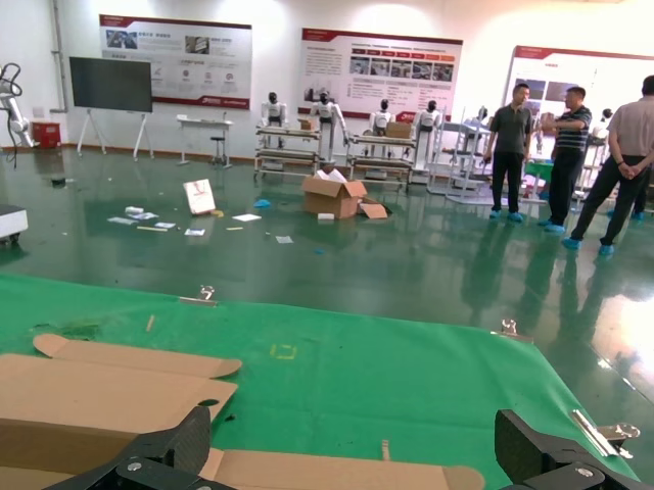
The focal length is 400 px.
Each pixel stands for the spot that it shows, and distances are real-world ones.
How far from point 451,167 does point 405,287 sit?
372.8 centimetres

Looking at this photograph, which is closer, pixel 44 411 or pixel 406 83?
pixel 44 411

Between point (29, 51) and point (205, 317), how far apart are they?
6985 millimetres

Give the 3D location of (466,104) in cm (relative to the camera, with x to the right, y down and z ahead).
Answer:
(202.3, -211.3, 587.2)

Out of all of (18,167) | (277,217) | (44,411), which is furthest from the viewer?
(18,167)

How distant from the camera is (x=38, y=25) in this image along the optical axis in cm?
567.1

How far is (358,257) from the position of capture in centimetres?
333.0

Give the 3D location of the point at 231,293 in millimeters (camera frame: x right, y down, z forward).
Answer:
(-624, 292, 2561)

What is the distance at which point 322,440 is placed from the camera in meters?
0.461

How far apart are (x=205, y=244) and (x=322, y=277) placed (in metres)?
1.098

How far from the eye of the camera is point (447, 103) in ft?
19.523

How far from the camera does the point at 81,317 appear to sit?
2.200ft

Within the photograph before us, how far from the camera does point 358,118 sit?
616.0 cm

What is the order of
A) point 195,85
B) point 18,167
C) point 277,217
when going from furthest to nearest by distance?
point 195,85, point 18,167, point 277,217

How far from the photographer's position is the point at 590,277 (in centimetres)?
309.5

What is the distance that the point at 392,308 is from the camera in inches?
98.51

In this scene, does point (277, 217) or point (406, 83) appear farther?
point (406, 83)

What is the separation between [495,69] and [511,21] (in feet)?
2.099

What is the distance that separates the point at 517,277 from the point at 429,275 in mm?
678

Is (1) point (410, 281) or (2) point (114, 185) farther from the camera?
(2) point (114, 185)

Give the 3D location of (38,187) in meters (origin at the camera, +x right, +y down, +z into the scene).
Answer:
(-3.237, -0.674, 4.406)

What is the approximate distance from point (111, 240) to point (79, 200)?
130.0 centimetres

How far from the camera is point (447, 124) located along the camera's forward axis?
5834 millimetres
